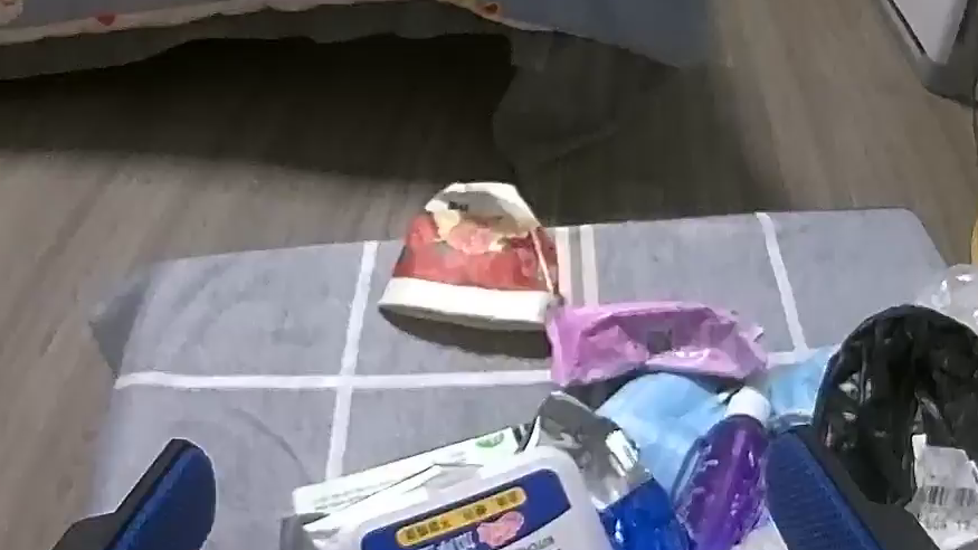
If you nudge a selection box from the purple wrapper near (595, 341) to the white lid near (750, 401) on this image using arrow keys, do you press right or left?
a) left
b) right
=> b
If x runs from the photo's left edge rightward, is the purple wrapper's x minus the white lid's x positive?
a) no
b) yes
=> a
